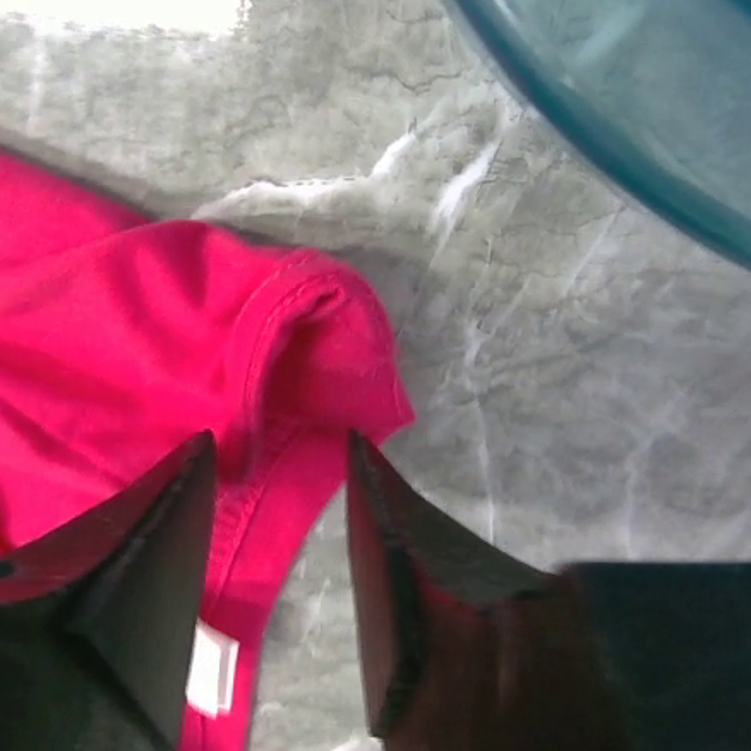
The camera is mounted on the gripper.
Prompt: sideways move needed to align with the white label at (210, 691), in cm? Just the number. Count right as positive.
Response: -1.8

